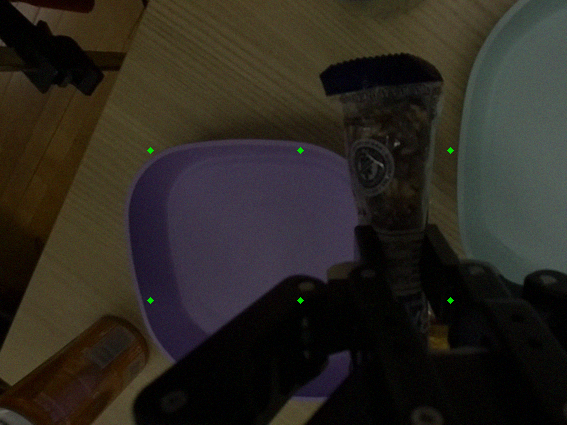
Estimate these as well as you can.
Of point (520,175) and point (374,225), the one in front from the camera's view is point (374,225).
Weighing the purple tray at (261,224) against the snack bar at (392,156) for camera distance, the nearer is the snack bar.
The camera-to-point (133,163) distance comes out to 32.2 cm.
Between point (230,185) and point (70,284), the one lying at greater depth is point (70,284).
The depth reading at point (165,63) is 28.9 cm.
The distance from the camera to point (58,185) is 132.0 cm.
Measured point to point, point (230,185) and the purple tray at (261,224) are 3.5 cm apart.
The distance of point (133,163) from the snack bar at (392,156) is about 22.8 cm.
